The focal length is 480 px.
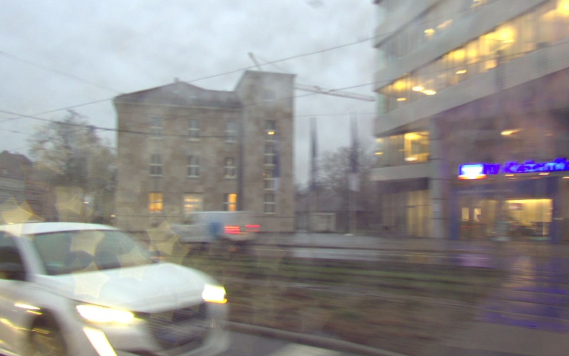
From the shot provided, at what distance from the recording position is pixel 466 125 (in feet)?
115

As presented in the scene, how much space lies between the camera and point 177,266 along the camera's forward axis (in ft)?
16.8

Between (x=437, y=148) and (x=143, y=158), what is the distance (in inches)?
1052

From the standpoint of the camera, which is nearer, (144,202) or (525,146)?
(525,146)

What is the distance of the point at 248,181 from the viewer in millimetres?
46453

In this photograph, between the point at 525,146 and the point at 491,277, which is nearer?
the point at 491,277

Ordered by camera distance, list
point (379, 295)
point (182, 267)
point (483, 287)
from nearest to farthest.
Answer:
1. point (182, 267)
2. point (379, 295)
3. point (483, 287)

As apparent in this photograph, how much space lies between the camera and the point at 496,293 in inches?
357

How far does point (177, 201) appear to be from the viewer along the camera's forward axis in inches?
1809

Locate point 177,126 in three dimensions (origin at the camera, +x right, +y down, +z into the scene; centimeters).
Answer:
(-1043, -488, 4659)

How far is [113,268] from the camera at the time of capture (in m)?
4.62

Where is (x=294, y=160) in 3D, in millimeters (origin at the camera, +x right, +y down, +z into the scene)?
(997, -1637, 48185)

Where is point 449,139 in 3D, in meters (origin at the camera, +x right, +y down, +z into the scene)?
(11.82, -2.64, 35.21)

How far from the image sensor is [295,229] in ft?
156

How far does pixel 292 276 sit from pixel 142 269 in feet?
24.3

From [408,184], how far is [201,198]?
1970cm

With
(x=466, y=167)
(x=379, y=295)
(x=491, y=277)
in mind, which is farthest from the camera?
(x=466, y=167)

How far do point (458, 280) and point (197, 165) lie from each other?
38035 mm

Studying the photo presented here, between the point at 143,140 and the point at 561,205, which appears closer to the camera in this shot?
the point at 561,205

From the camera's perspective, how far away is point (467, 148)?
3808cm

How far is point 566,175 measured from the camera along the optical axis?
1231 inches

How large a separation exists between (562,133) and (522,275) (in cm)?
2276

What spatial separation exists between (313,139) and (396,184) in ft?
53.4
